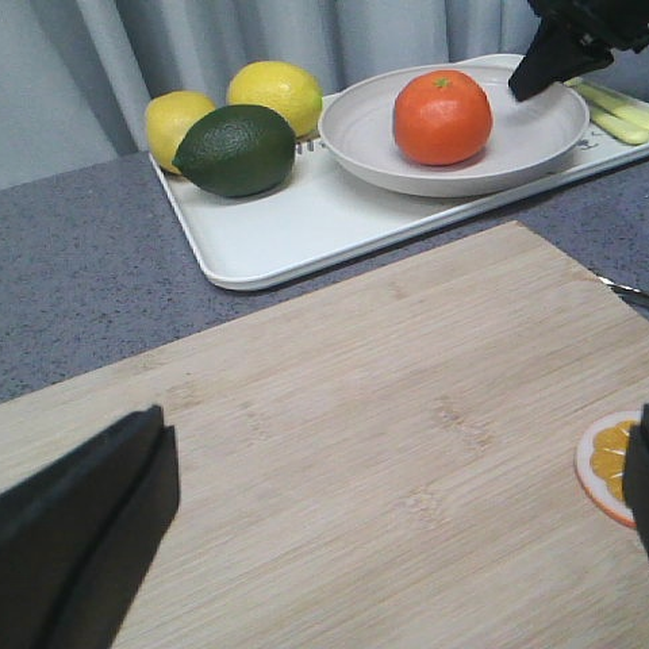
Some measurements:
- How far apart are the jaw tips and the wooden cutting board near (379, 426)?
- Around 17.3 cm to the wooden cutting board near (379, 426).
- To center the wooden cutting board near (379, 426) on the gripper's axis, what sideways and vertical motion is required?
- The in-plane displacement from the gripper axis to the wooden cutting board near (379, 426) amounts to 0.6 cm to the left and 8.2 cm down.
